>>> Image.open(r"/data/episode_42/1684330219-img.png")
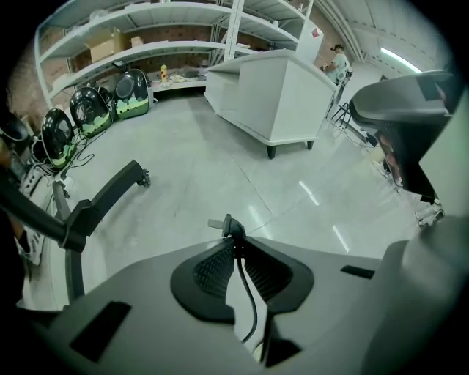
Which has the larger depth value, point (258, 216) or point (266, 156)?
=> Point (266, 156)
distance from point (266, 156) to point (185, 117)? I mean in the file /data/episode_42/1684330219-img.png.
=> 63.7 centimetres
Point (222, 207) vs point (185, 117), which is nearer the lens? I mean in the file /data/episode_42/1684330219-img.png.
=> Point (222, 207)
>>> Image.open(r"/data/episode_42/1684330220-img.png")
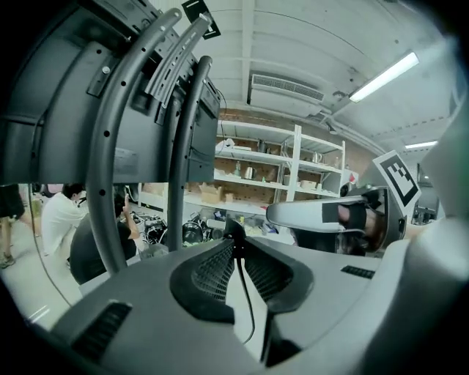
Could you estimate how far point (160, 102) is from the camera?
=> 26.2 centimetres
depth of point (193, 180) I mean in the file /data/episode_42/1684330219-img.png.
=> 37.6 centimetres
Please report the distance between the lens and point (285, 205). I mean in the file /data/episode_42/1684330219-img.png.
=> 37.5 centimetres
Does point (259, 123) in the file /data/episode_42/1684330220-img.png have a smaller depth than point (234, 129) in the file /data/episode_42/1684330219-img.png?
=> No
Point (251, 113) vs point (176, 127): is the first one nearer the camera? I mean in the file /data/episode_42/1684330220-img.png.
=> No
